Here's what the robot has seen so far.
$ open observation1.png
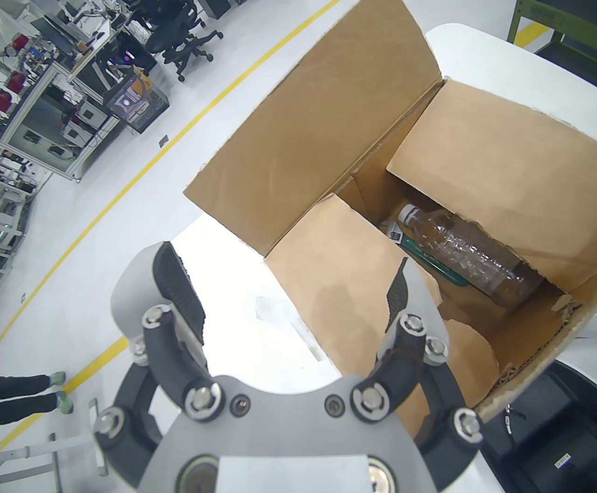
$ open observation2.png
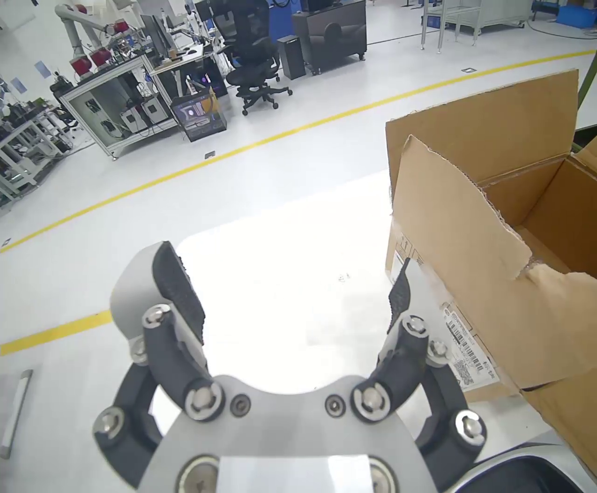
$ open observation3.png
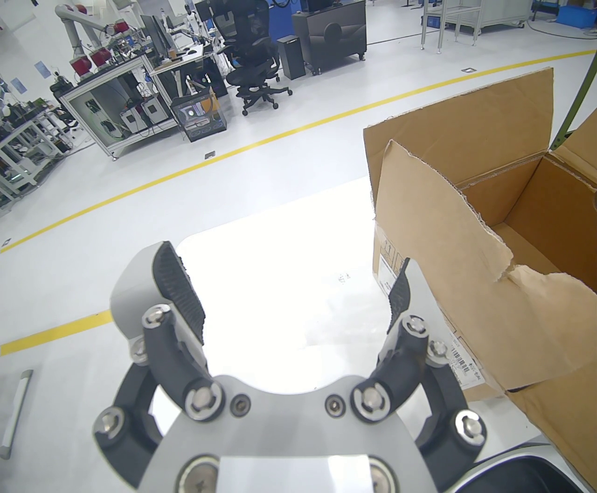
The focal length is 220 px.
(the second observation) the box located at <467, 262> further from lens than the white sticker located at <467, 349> nope
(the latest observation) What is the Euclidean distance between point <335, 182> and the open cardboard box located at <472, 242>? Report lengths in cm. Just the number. 151.0
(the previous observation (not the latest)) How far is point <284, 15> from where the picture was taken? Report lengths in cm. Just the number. 329.2
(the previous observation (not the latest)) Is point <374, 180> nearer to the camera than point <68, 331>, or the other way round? point <374, 180>
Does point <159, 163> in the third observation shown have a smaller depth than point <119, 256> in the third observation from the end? nope
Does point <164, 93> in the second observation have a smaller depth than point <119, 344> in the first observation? nope
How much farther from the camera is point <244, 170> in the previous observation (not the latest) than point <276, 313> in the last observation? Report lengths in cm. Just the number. 152.0
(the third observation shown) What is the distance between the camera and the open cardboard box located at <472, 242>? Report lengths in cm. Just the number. 17.7
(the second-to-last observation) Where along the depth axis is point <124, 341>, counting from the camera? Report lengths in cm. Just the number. 120.9
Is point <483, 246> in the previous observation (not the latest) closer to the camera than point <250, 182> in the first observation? yep
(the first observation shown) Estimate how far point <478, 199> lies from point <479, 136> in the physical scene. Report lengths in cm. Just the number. 6.9
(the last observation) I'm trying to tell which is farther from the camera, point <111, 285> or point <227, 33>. point <227, 33>
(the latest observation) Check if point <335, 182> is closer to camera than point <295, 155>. yep
